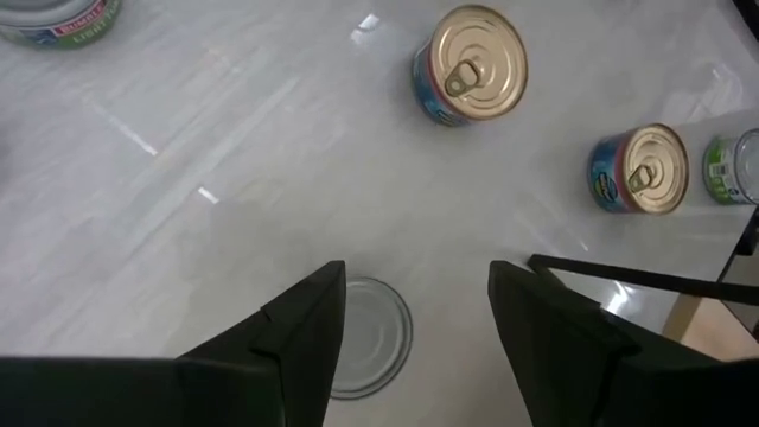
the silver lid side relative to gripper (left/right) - left
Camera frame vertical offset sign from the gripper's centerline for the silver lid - down
